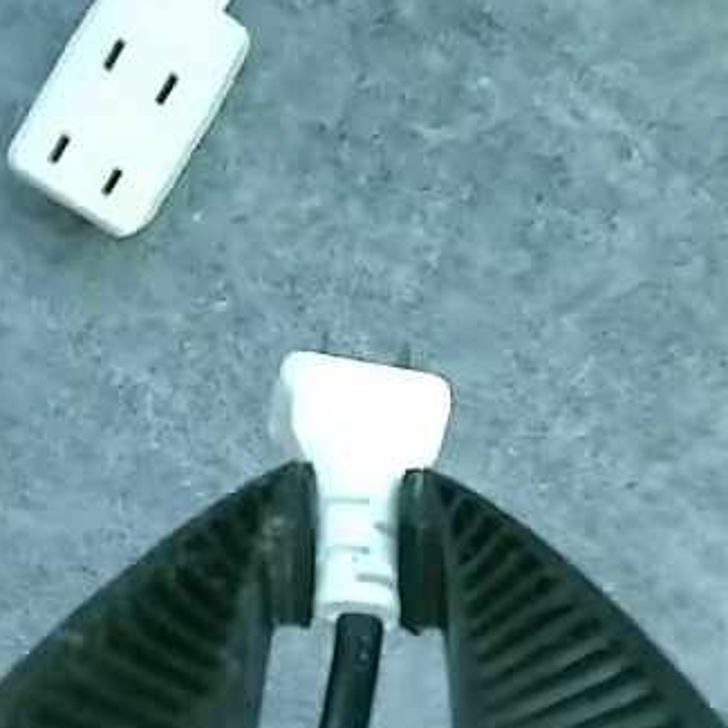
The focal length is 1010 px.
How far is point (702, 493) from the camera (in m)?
0.24
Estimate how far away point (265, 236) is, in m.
0.23
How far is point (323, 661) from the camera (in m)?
0.24
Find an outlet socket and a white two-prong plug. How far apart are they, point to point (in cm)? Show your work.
Outlet socket: pixel (131, 99), depth ≈ 20.6 cm
White two-prong plug: pixel (361, 413), depth ≈ 13.9 cm
Gap in the image plane ≈ 7.7 cm
Depth gap = 20.6 - 13.9 = 6.7 cm
Distance = sqrt(gap in the image plane^2 + depth gap^2) = sqrt(7.7^2 + 6.7^2) = 10.2 cm
